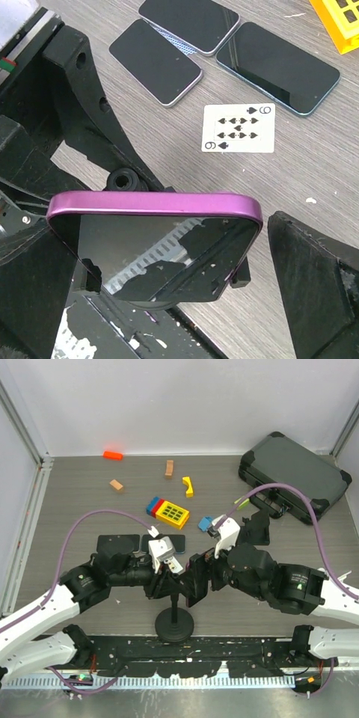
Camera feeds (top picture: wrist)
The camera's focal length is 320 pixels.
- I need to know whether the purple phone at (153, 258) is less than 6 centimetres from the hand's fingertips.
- yes
